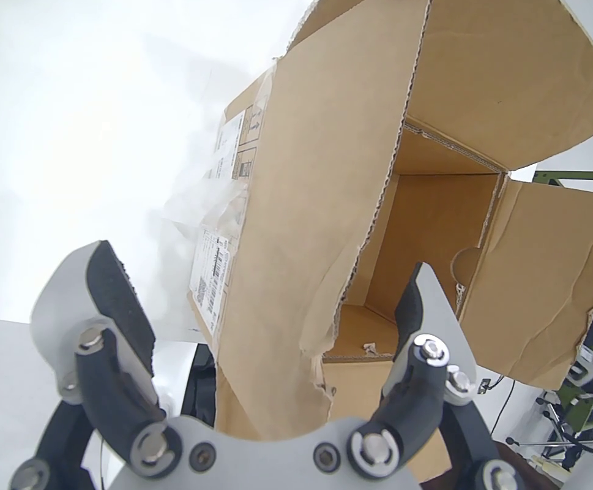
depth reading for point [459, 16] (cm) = 17.8
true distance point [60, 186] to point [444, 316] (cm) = 35.4
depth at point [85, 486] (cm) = 6.4
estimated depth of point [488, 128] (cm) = 27.4
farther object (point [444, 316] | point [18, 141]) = point [18, 141]
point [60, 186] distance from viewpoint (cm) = 27.7
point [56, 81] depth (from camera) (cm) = 26.1
